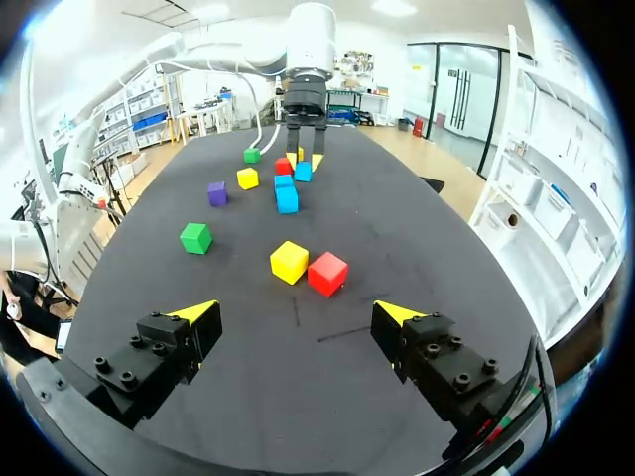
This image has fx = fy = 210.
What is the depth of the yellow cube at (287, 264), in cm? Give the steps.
True size ≈ 4.0 cm
Endpoints: (280, 277), (298, 246)
Apparent size = √((298 - 280)² + (277 - 246)²) = 36 px
Distance from the camera = focal length · true size / apparent size = 210 · 4.0 / 36 = 23.3 cm
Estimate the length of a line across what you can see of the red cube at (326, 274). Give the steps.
True size ≈ 4.1 cm
Endpoints: (316, 289), (338, 258)
Apparent size = √((338 - 316)² + (289 - 258)²) = 38 px
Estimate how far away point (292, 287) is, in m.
0.226
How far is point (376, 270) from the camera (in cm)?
24.3
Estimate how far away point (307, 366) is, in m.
0.159
